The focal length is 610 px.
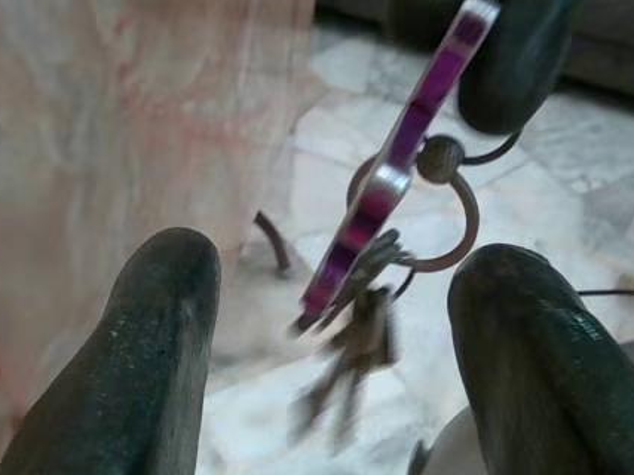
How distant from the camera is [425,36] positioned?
0.368 feet

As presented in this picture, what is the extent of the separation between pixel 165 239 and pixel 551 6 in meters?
0.082

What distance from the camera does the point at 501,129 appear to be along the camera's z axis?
116 mm

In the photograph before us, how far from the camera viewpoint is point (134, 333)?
0.069m

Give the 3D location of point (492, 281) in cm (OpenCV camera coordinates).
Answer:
(2.7, 0.7, 9.2)

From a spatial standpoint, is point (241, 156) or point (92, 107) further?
point (241, 156)

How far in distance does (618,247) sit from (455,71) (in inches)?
46.82

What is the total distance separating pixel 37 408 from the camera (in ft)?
0.198

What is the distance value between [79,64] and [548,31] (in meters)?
0.217

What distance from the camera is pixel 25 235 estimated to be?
249 mm

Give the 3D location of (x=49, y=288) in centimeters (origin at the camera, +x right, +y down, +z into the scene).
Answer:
(-12.6, 2.4, 27.7)

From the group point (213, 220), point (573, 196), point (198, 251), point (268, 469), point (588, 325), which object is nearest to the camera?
point (588, 325)

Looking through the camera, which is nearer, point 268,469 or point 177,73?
point 177,73

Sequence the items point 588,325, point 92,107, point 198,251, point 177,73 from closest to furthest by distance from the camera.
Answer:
1. point 588,325
2. point 198,251
3. point 92,107
4. point 177,73

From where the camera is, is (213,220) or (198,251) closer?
(198,251)

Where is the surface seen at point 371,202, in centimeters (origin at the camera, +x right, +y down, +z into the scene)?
(0.9, -0.6, 10.1)

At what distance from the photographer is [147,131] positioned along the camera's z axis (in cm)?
36.1

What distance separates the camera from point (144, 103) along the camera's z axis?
1.139ft

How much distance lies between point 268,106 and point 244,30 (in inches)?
6.66

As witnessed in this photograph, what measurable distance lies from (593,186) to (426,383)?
0.604 meters

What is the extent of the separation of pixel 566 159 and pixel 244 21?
96.2 centimetres

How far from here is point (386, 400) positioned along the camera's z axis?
898 mm

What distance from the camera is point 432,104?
0.332ft
